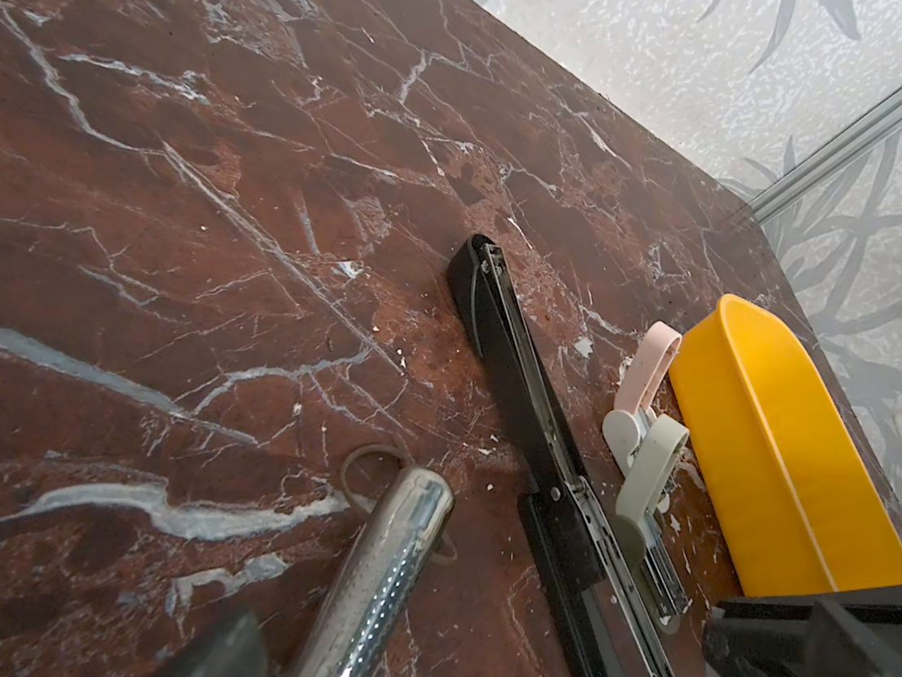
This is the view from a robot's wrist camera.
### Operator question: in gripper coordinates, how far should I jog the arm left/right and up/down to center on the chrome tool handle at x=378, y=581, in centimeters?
left by 4.9cm, down by 6.5cm

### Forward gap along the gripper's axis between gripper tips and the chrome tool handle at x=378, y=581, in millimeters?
approx. 66mm

